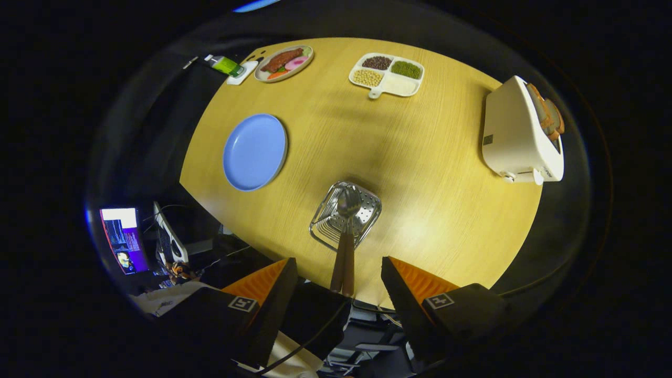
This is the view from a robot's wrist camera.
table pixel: (420, 172)
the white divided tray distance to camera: 0.28 m.
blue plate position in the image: (254, 153)
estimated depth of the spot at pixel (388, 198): 0.31 m.
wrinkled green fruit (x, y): Not visible.
